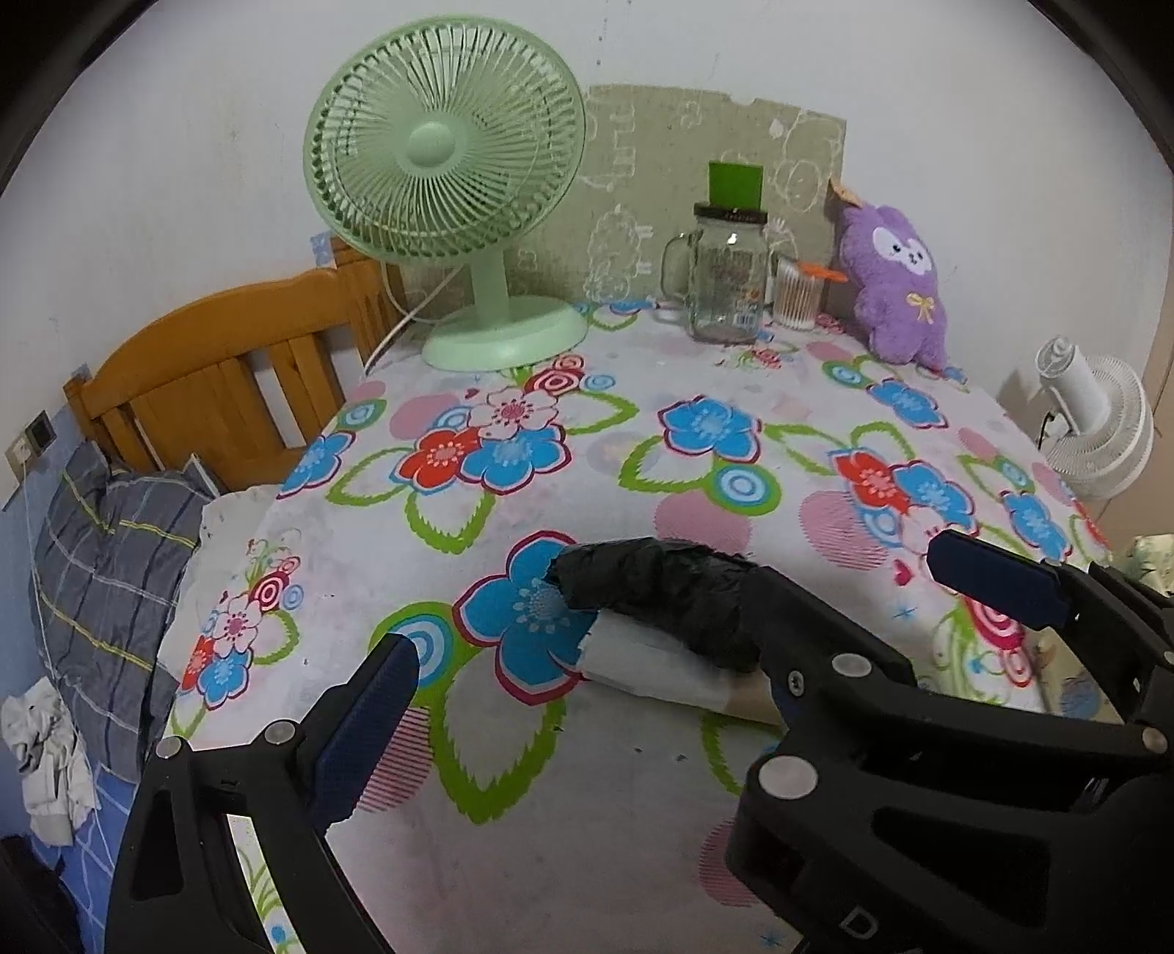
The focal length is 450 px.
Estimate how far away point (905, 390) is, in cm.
35.9
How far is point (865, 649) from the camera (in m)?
0.063
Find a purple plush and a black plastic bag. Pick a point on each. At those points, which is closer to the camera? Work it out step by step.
Purple plush: pixel (886, 260), depth ≈ 36.6 cm
Black plastic bag: pixel (682, 588), depth ≈ 16.7 cm
Compare the depths: 16.7 < 36.6
Answer: black plastic bag
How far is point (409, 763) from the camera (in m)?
0.153
